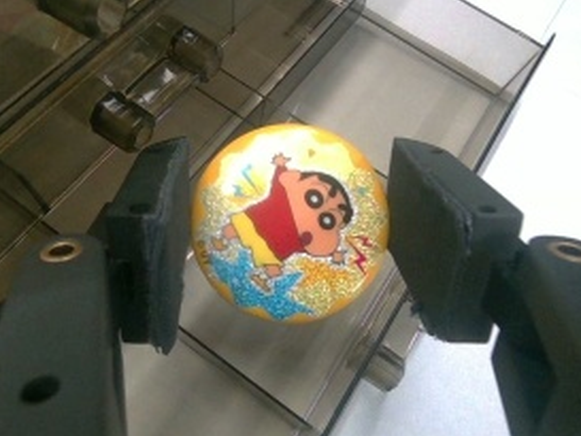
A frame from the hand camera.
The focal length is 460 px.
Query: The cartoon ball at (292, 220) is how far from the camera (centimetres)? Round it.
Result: 9 centimetres.
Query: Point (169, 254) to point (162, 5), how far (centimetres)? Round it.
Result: 5 centimetres.
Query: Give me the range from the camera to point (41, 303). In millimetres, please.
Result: 59 millimetres.
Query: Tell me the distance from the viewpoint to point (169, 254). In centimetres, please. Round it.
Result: 8 centimetres.
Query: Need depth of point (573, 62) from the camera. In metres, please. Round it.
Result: 0.20 metres.
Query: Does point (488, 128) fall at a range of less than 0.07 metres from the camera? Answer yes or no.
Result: No.
